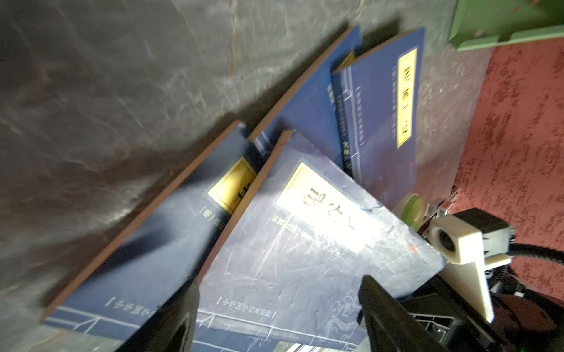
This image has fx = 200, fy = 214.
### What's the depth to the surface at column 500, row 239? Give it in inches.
6.3 in

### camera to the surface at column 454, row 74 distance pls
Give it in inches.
13.7 in

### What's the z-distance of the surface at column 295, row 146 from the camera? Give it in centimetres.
11.4 cm

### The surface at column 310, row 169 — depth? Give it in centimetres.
11.9 cm

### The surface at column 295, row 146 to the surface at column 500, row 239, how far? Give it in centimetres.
18.9 cm

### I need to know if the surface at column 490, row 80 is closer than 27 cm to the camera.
No

